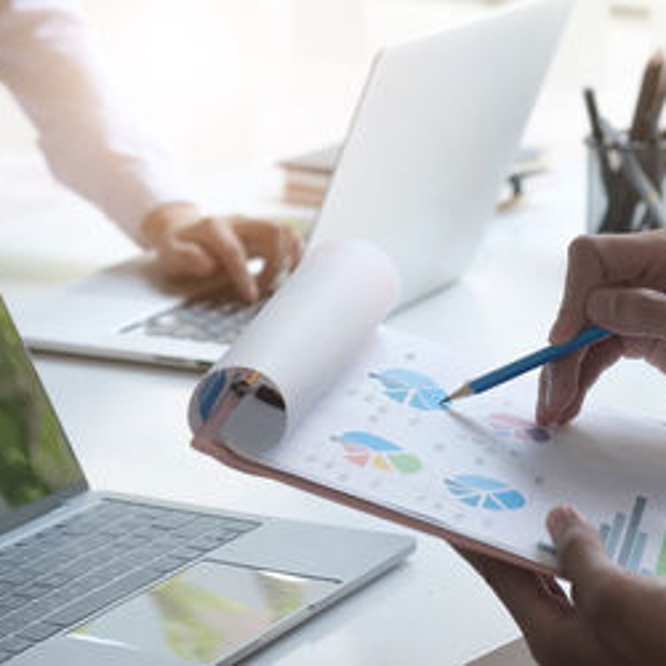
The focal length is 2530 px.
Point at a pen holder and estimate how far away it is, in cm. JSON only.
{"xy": [624, 195], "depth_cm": 219.2}
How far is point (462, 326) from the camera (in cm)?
204.0
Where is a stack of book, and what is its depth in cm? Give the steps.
Position in the image: (323, 163)
Endpoints: (283, 177), (544, 169)
Apparent span = sqrt((544 - 283)^2 + (177 - 169)^2) = 261 px
Physical span ≈ 24.8 cm
Distance from the camera = focal length * physical span / apparent span = 2530 * 24.8 / 261 = 240.4 cm
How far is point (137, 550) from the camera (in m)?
1.596
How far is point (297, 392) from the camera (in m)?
1.582
